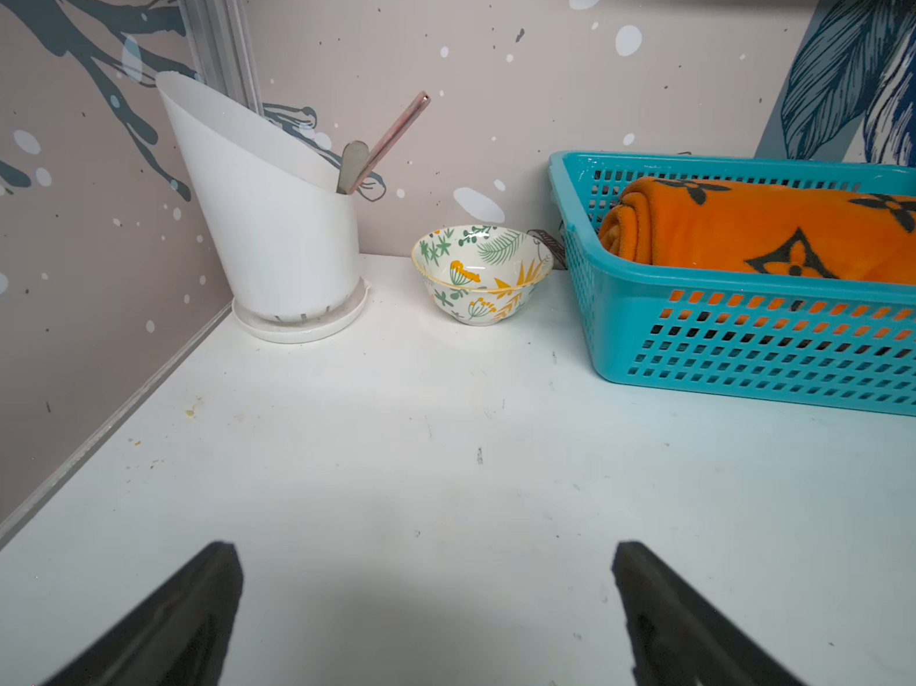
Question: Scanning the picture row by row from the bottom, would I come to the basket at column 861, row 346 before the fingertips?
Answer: No.

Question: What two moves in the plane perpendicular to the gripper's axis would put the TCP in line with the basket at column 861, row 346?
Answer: Right by 10.3 in / down by 0.9 in.

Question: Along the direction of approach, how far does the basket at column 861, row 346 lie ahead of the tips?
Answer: 5.8 in.

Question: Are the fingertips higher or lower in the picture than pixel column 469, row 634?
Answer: Higher.

